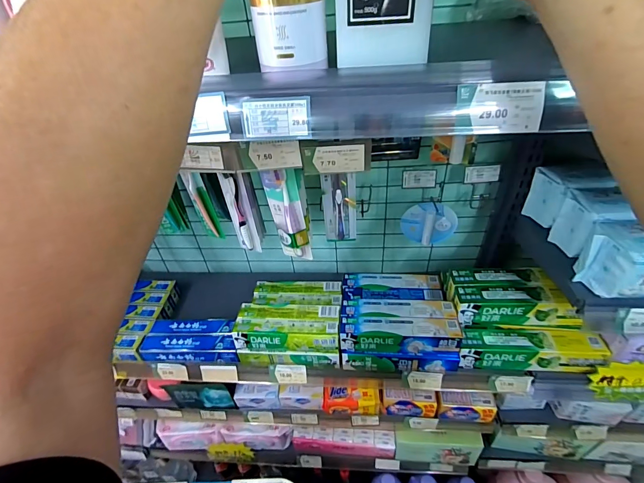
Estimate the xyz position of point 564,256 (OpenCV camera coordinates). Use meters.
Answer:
(0.372, 0.024, 0.530)

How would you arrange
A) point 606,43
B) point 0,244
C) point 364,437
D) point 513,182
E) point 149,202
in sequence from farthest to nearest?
point 364,437 > point 513,182 > point 606,43 > point 149,202 > point 0,244

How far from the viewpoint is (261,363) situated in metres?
0.65

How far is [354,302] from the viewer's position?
63.6 cm

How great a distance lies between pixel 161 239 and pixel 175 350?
0.32 metres

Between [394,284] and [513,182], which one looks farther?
[394,284]

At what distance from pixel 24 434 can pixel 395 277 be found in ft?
2.20

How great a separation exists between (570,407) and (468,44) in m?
0.72

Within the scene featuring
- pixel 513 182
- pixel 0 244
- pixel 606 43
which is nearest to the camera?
pixel 0 244

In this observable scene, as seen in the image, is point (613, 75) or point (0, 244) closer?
point (0, 244)

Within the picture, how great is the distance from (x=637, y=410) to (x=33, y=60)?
3.322 ft

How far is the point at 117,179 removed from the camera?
0.13m

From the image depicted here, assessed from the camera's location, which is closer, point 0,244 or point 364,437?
point 0,244

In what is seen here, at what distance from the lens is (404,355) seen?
59.9 cm

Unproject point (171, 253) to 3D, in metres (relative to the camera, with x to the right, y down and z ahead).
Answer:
(-0.392, 0.032, 0.900)

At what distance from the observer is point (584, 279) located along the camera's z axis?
0.48 meters

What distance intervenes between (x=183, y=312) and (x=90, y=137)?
733mm

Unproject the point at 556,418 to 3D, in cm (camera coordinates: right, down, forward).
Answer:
(50.2, 38.0, 74.2)

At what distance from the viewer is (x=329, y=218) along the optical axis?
609 mm

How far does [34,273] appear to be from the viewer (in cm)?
11.6

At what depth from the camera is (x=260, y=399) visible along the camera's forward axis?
30.65 inches

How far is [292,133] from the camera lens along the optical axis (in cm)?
31.5

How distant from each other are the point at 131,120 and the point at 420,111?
25.5 centimetres
